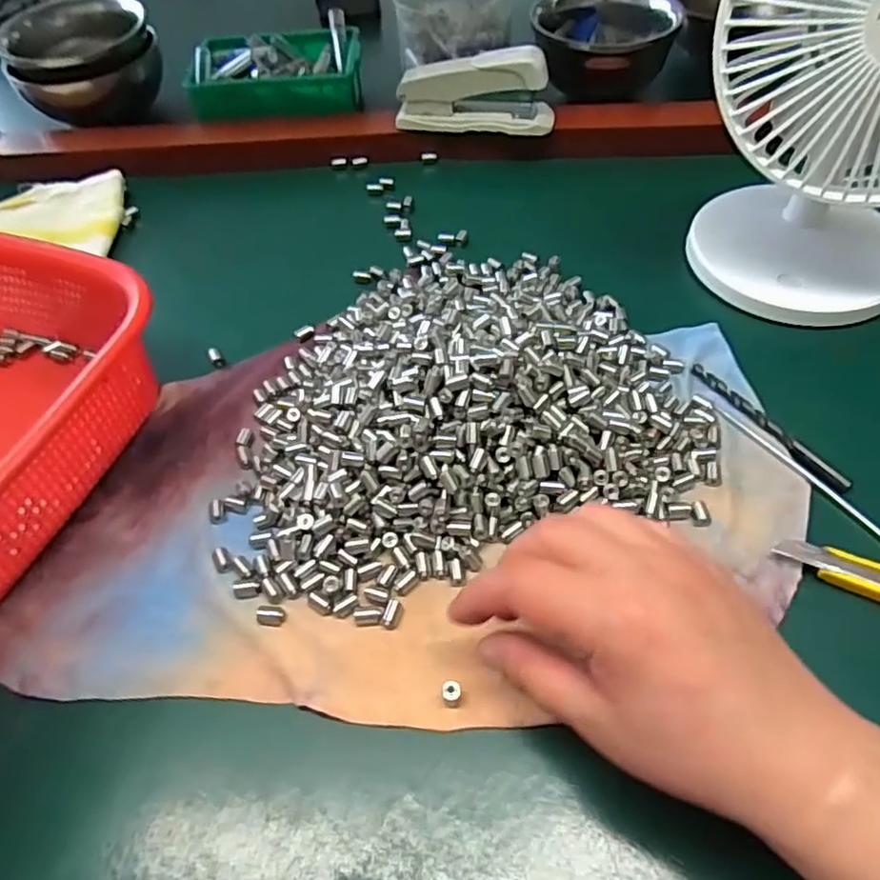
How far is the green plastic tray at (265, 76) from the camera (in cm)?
57.9
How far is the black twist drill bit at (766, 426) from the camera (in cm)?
35.3
